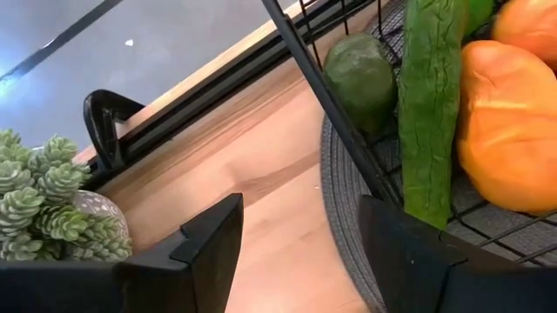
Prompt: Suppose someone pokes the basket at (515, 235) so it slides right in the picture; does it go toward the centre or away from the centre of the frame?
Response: away from the centre

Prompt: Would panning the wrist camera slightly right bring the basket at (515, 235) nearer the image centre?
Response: yes

